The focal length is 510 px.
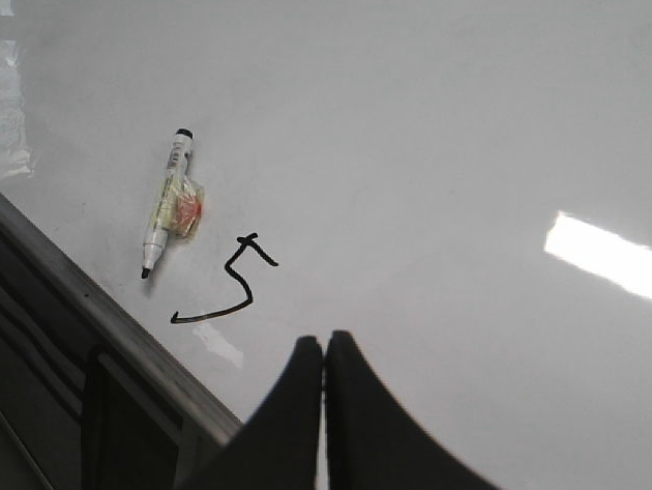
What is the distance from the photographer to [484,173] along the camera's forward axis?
341mm

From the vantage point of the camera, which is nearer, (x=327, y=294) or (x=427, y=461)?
(x=427, y=461)

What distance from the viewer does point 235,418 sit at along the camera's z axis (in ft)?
1.09

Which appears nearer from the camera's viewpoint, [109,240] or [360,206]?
[360,206]

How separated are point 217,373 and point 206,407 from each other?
0.91 inches

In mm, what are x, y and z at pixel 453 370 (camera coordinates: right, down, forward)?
(75, 74, 301)

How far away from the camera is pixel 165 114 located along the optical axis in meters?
0.47

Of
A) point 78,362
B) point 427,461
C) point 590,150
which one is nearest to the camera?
point 427,461

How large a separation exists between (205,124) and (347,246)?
0.610 feet

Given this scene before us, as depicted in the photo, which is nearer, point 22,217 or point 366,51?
point 366,51

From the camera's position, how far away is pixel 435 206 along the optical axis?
0.34 meters

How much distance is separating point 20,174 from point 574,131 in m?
0.49

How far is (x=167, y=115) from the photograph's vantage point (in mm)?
465

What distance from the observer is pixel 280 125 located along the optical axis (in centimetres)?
41.7

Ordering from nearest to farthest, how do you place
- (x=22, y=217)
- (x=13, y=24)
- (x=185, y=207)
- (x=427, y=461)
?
(x=427, y=461), (x=185, y=207), (x=22, y=217), (x=13, y=24)

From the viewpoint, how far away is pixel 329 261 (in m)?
0.35

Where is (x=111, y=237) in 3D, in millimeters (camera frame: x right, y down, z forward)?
(-180, -6, 428)

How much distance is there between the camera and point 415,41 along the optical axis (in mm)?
402

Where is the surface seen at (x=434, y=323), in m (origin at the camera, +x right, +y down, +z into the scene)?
(0.067, 0.048, 0.314)

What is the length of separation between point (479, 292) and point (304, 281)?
0.383 ft

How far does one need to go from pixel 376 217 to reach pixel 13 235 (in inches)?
13.11

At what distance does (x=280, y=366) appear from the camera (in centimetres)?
33.6

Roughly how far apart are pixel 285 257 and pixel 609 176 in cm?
21.7
